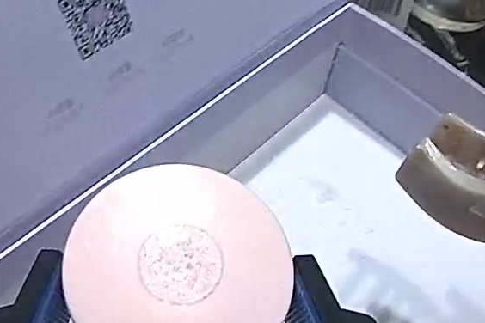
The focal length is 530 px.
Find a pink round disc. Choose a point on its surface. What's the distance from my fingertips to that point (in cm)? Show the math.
Where the fingertips would meet: pixel (170, 265), depth ≈ 13.1 cm
Pink round disc: pixel (175, 261), depth ≈ 10.8 cm
Forward = object depth − fingertip depth = 10.8 − 13.1 = -2.3 cm
Right of the fingertips ≈ 0.1 cm
Down from the fingertips ≈ -0.7 cm
Total distance = √(forward² + right² + down²) = √((-2.3)² + 0.1² + (-0.7)²) = 2.4 cm
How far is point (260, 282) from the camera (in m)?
0.11
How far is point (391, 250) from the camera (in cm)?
19.8
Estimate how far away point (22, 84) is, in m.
0.14
